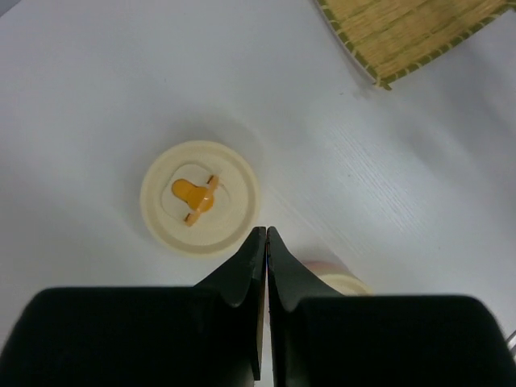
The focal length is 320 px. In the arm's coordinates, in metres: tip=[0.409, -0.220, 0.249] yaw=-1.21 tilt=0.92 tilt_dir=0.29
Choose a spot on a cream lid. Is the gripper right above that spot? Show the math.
Cream lid: pixel (201, 197)
Going straight down, the gripper lands at: (250, 220)
Offset right in the picture ≈ -0.047 m
Offset up in the picture ≈ 0.022 m
Picture right, in the arm's axes = (cos(yaw), sin(yaw)) = (cos(-1.21), sin(-1.21)) = (0.353, -0.936)
Picture up, in the arm's axes = (-sin(yaw), cos(yaw)) = (0.936, 0.353)
Move = offset right · picture right + offset up · picture up = -0.047 · (0.353, -0.936) + 0.022 · (0.936, 0.353) = (0.004, 0.052) m
New position = tip + move = (0.409, -0.220) + (0.004, 0.052) = (0.413, -0.168) m
Distance to move = √(0.004² + 0.052²) = 0.052 m
Lined up (within 0.02 m)? 0.052 ≥ 0.02, so no
